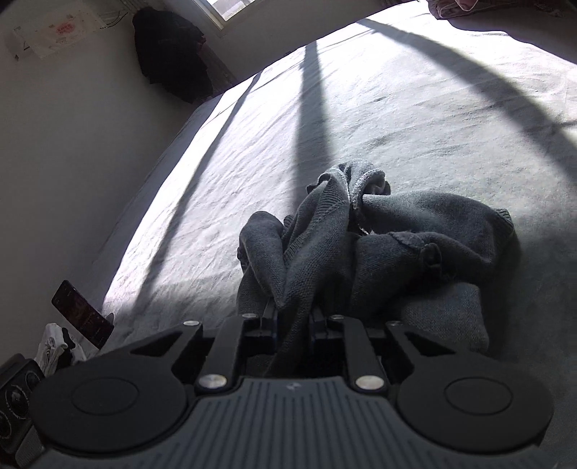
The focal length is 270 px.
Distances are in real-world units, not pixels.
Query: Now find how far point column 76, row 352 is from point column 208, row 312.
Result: 44 centimeters
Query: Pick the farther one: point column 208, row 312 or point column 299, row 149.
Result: point column 299, row 149
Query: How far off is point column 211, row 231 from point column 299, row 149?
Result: 19 centimeters
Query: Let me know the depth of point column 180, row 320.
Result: 32 centimeters
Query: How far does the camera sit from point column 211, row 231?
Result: 41 centimeters
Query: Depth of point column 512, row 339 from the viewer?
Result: 11 centimeters
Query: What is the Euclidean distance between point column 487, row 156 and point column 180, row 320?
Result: 40 centimeters
